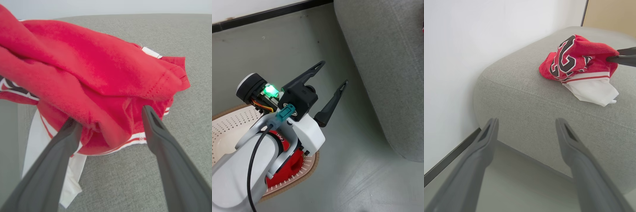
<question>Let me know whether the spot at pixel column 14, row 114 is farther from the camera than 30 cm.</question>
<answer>yes</answer>
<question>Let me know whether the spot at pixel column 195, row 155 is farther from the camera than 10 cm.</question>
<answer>yes</answer>
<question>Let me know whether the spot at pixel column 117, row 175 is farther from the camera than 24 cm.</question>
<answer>no</answer>
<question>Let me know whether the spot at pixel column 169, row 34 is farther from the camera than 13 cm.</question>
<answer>yes</answer>
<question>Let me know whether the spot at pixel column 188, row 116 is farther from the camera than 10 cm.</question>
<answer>yes</answer>
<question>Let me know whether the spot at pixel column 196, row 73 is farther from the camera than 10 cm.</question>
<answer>yes</answer>
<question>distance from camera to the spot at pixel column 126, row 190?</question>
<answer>The camera is 15.0 cm from the spot at pixel column 126, row 190.</answer>
